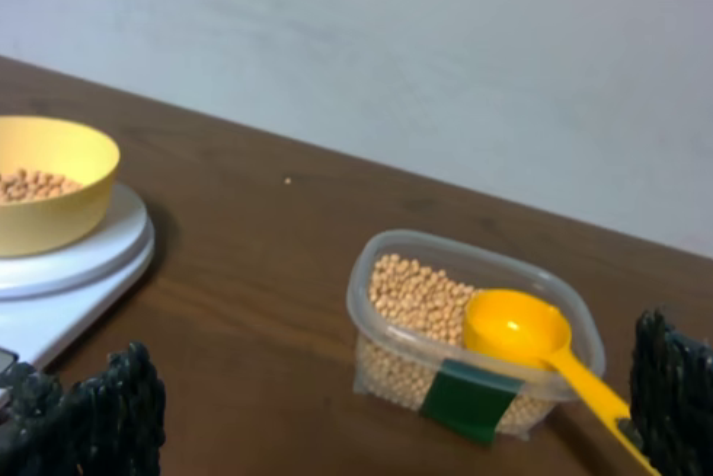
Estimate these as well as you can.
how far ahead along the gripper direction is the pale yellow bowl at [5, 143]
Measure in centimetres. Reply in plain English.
The axial distance from the jaws to the pale yellow bowl at [5, 143] is 24.3 centimetres.
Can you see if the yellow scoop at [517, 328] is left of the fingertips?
No
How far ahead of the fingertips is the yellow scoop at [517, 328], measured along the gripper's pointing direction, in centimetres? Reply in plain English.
Projected onto the approach axis, the distance from the fingertips to the yellow scoop at [517, 328] comes to 17.2 centimetres.
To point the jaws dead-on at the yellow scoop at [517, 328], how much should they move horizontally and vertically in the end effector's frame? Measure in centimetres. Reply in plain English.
The alignment correction needed for the yellow scoop at [517, 328] in the gripper frame is 8.6 centimetres right and 12.2 centimetres down.
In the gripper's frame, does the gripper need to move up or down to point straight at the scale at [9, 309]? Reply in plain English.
For pointing at the scale at [9, 309], the required vertical shift in the end effector's frame is down.
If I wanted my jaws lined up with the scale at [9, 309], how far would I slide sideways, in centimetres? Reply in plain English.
The left/right displacement of the scale at [9, 309] relative to the tool tip is 21.2 centimetres left.
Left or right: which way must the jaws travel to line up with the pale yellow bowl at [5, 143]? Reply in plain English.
Compared with the jaws, the pale yellow bowl at [5, 143] is off to the left.
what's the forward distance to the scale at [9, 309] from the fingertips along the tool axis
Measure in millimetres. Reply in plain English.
The along-axis distance from the fingertips to the scale at [9, 309] works out to 145 millimetres.
